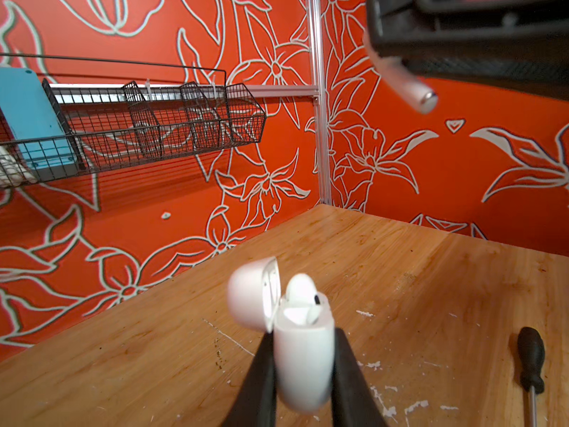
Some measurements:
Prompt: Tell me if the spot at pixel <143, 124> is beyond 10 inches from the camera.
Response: yes

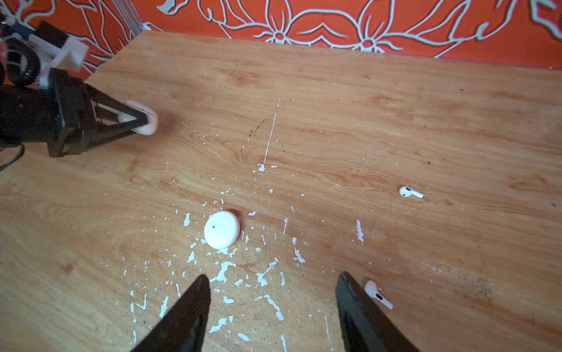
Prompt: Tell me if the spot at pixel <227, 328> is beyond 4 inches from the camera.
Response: yes

